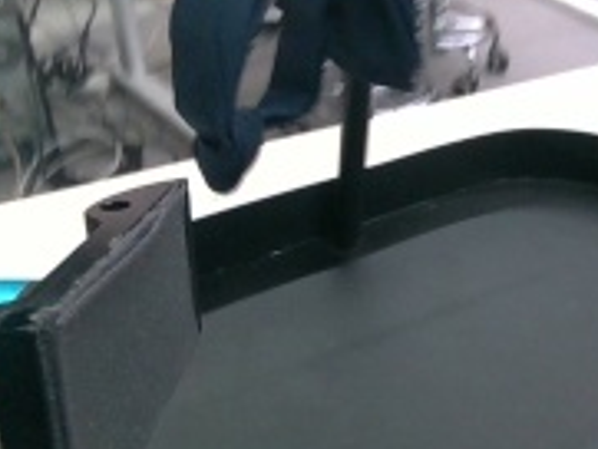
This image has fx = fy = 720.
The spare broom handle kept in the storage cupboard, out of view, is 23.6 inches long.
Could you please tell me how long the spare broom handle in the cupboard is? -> The spare broom handle is 23.6 inches long.
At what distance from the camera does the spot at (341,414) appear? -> 9.9 in.
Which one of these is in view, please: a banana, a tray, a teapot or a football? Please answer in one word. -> Tray
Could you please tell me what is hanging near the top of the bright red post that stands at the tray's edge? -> The post is black; dark blue fabric.
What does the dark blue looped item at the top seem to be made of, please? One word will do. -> Fabric
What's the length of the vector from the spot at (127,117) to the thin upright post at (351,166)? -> 60.8 in.
